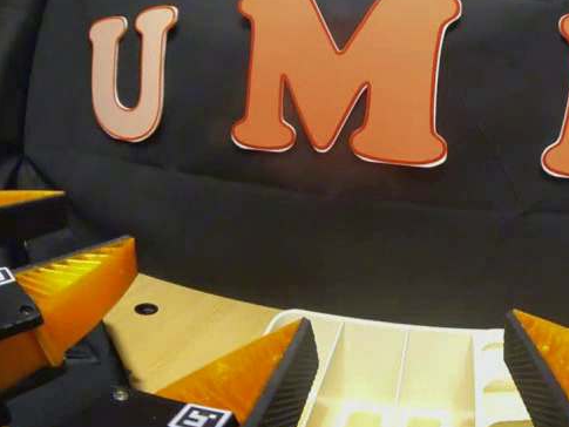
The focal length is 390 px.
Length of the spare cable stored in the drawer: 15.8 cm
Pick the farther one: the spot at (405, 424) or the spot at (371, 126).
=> The spot at (371, 126).
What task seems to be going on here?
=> No clear task can be made out, though your open grippers are near a cream compartmented tray and may be about to put something in it or take something out.
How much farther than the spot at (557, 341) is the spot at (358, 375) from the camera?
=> Roughly 14.2 inches.
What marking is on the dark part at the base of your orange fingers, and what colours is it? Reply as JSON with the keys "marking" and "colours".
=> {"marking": "square printed tag", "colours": ["black", "white"]}
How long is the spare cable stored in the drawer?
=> The spare cable stored in the drawer is 15.8 cm long.
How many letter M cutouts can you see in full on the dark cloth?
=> There is one letter M cutout fully in view.
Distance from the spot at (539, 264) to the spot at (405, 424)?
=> Roughly 14.6 inches.
